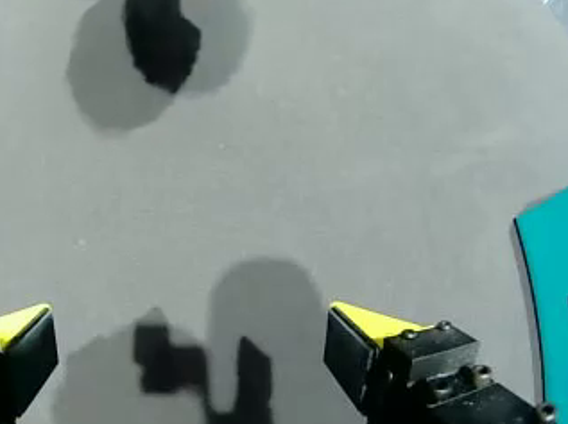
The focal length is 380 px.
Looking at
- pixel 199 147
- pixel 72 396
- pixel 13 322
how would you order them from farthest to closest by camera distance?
1. pixel 199 147
2. pixel 72 396
3. pixel 13 322

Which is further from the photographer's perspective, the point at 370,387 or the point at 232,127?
the point at 232,127

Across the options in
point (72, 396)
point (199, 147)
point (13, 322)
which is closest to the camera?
point (13, 322)

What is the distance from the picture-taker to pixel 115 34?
0.285 meters

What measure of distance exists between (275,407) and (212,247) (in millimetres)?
115

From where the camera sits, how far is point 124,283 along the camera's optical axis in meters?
0.226

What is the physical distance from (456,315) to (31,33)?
1.459 ft

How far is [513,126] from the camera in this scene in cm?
34.6

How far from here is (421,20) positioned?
1.209 feet

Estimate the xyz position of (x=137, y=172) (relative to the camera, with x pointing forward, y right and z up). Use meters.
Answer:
(0.251, -0.103, 0.027)

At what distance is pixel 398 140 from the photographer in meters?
0.305

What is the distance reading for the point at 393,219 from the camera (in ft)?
0.922

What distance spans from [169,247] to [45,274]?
0.088 m

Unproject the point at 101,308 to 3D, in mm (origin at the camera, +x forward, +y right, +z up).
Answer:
(218, -114, -65)

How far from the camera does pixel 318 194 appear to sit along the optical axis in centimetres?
27.4

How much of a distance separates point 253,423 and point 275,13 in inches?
13.40

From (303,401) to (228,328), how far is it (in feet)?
0.234

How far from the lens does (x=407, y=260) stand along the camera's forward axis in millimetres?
273

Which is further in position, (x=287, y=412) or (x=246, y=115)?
(x=246, y=115)

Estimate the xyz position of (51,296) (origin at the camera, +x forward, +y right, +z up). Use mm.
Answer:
(212, -149, -60)

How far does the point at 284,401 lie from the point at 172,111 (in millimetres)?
223

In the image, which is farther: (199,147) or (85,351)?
(199,147)

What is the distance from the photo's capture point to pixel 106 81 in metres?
0.268
